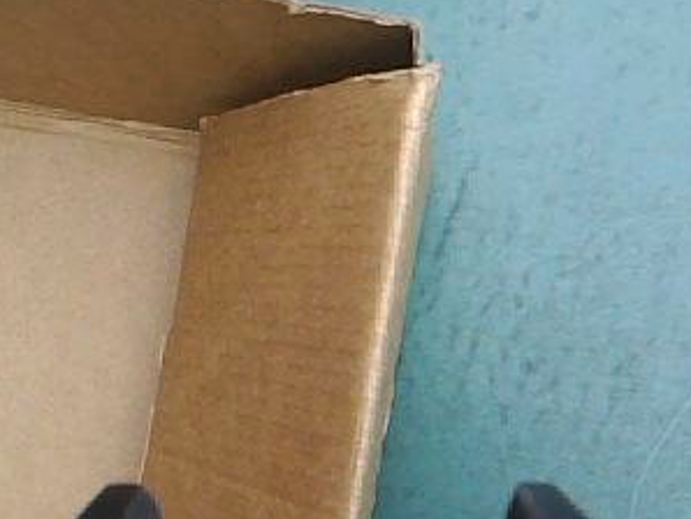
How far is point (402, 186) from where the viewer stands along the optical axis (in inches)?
8.36

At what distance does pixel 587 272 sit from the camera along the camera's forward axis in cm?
32.7

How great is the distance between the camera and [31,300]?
1.061 feet

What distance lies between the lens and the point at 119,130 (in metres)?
0.33

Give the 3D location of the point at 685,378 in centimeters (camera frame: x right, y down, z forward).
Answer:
(9.4, 3.3, 32.1)

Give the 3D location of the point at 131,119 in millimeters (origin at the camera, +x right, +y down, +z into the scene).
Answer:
(-62, -40, 329)

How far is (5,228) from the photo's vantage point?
0.33 m

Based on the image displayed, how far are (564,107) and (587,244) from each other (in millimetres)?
41

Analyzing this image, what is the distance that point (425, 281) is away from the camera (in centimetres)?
33.0

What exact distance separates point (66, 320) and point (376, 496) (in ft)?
0.33

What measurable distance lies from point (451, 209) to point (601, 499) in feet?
0.30

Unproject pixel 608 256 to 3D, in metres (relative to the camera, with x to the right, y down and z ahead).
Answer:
(0.074, -0.001, 0.327)

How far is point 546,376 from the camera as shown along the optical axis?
32.3 cm

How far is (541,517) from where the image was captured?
0.359 feet

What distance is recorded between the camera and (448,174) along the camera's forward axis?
0.34 metres

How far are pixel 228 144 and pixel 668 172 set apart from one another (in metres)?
0.13

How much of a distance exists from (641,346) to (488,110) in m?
0.08

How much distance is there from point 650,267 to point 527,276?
0.112 feet
